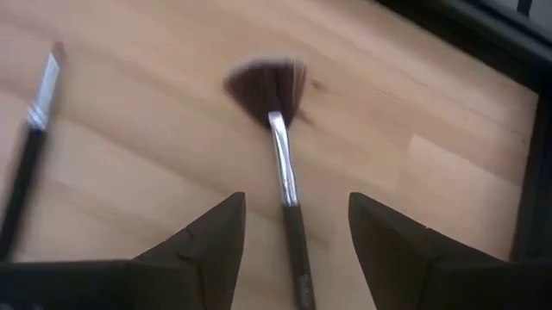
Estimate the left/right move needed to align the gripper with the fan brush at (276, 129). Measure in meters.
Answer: left by 0.009 meters
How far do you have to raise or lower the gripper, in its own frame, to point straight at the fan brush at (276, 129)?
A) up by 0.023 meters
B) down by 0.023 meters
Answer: A)
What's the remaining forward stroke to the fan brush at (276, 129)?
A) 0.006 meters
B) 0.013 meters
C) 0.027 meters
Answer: C)
